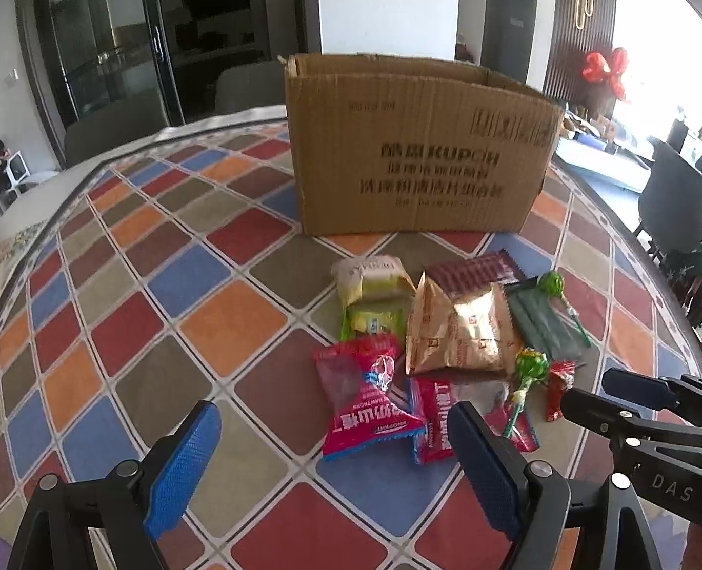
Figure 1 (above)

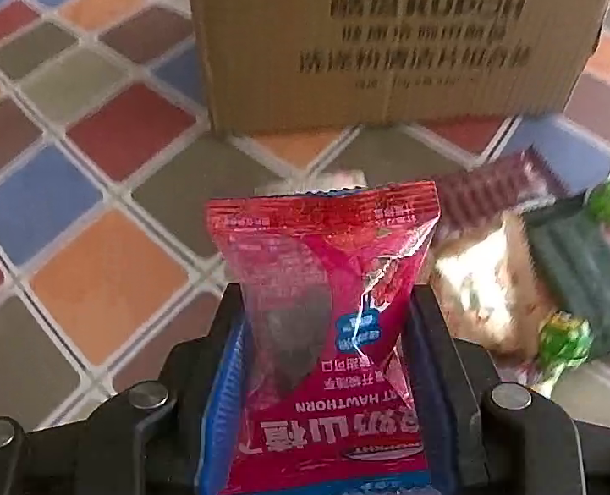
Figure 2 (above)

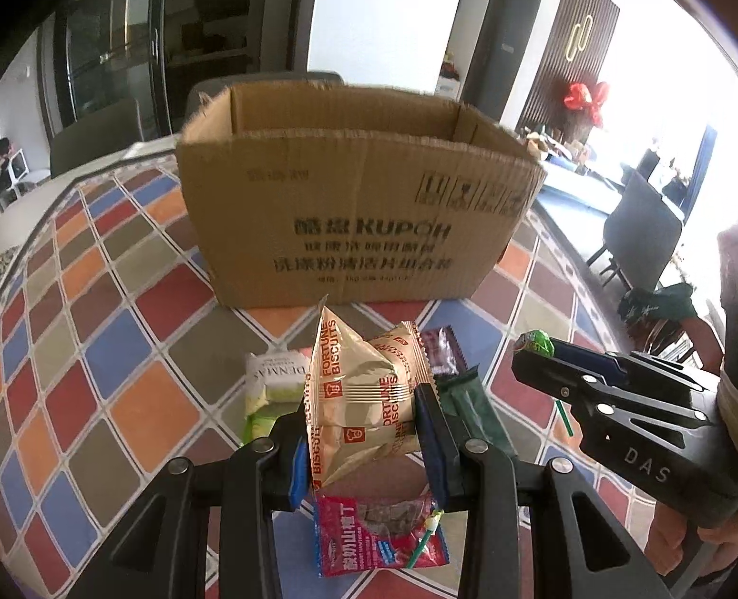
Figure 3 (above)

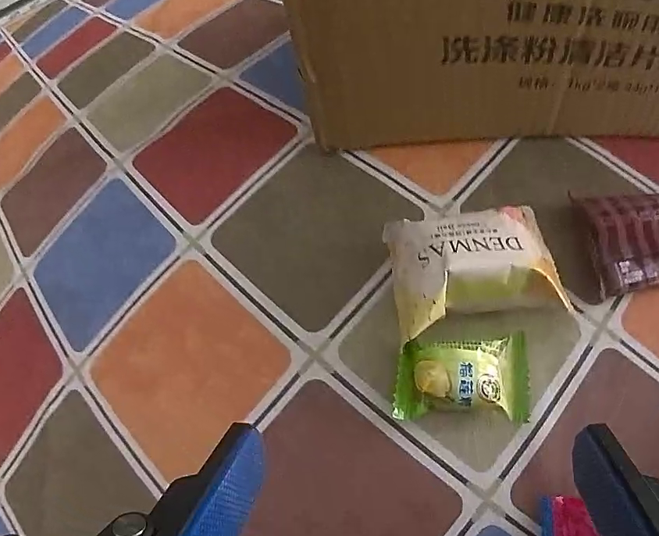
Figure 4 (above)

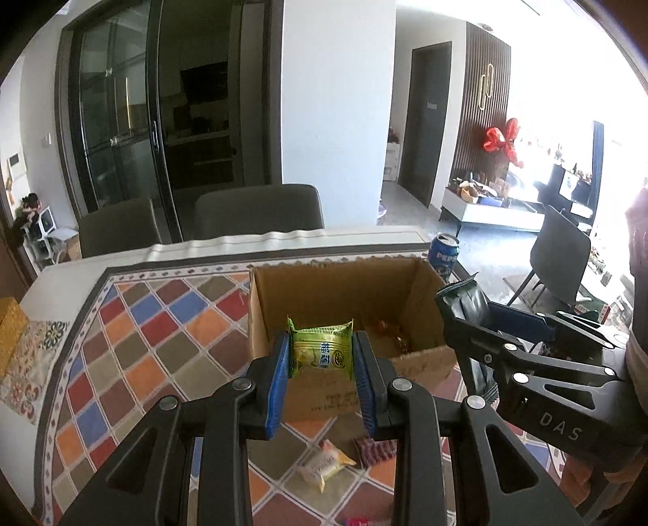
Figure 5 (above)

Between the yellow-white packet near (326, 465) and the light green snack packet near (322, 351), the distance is 208 mm.
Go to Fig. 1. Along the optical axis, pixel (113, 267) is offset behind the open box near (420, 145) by 51 mm.
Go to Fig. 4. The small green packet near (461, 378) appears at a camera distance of 138 mm.
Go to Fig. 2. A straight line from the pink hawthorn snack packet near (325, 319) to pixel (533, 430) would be 48 mm long.
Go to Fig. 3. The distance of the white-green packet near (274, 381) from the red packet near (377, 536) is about 115 mm.
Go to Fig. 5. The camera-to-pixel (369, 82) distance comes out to 1001 mm.
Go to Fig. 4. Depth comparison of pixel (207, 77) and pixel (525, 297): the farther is pixel (207, 77).
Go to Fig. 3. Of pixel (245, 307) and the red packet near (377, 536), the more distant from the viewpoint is pixel (245, 307).
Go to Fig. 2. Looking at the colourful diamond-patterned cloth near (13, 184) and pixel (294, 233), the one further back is the colourful diamond-patterned cloth near (13, 184).
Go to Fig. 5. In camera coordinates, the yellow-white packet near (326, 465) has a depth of 220 mm.
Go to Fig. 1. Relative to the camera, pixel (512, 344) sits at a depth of 201 mm.
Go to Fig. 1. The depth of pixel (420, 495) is 146 mm.
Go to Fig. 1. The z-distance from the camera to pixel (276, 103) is 626 mm.
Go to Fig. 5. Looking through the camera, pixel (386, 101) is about 1077 mm away.
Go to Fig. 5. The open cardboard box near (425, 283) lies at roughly 321 mm from the camera.
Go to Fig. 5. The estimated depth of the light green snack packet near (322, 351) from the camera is 113 mm.
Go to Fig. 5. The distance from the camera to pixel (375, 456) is 243 mm.
